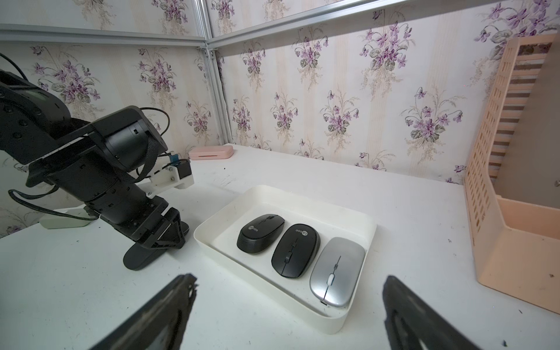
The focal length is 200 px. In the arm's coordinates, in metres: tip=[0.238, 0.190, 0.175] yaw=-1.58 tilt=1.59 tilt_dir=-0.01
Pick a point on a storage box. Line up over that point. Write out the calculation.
Storage box: at (257, 280)
Going straight down, the gripper lands: below the picture
Error right in the picture ≈ -0.047 m
Error up in the picture ≈ 0.119 m
Picture right, in the arm's axes = (cos(yaw), sin(yaw)) = (cos(-1.58), sin(-1.58)) = (-0.009, -1.000)
Picture up, in the arm's axes = (-sin(yaw), cos(yaw)) = (1.000, -0.009)
Move = error right * picture right + error up * picture up = -0.047 * (-0.009, -1.000) + 0.119 * (1.000, -0.009) = (0.119, 0.046) m
Target = tip + move = (0.238, 0.190) + (0.119, 0.046) = (0.357, 0.236) m
Length of the move = sqrt(0.119^2 + 0.046^2) = 0.128 m
Lined up already (within 0.02 m)? 0.128 >= 0.02, so no
